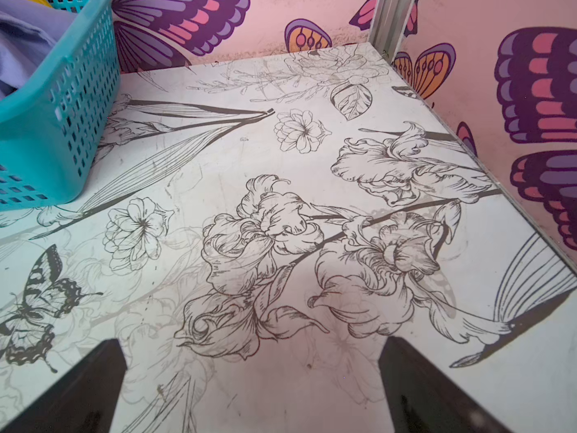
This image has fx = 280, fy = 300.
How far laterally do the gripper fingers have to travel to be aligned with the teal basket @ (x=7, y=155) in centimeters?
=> left by 16.2 centimetres
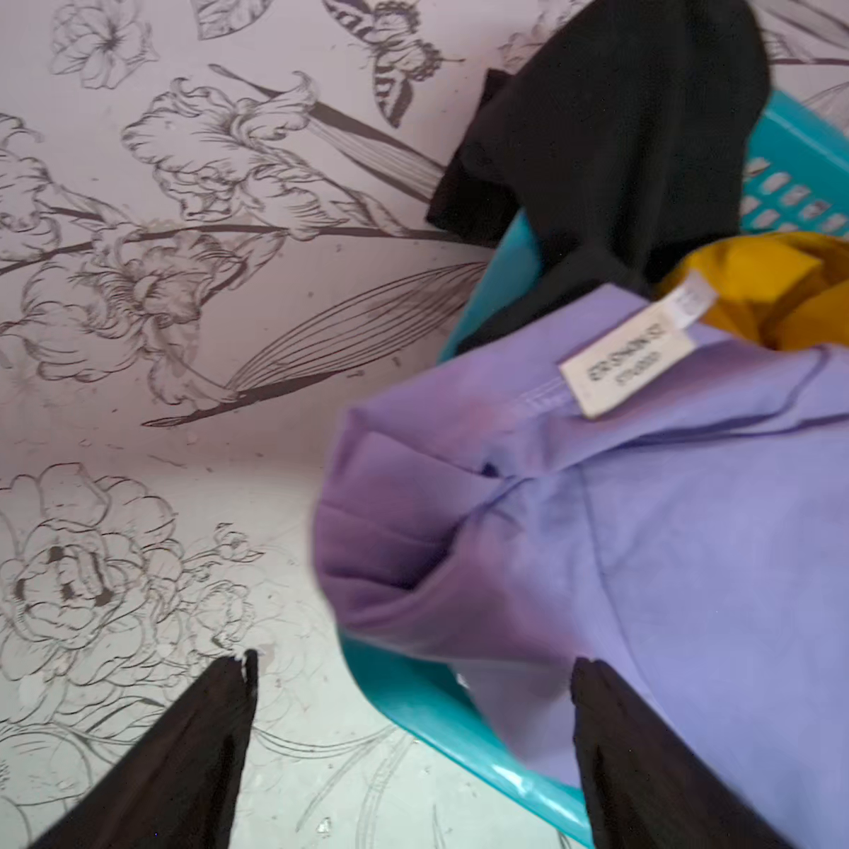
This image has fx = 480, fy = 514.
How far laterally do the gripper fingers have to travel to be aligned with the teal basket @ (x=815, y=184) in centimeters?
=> right by 15.8 centimetres
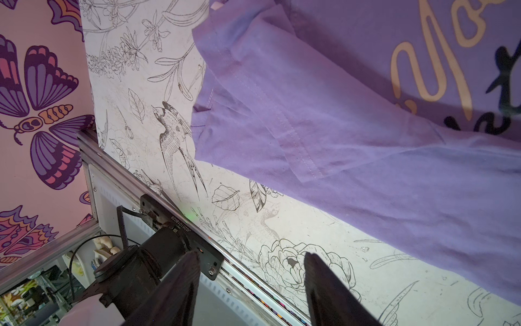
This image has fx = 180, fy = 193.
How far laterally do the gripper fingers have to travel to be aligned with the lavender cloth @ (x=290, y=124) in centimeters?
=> right by 3.8 centimetres
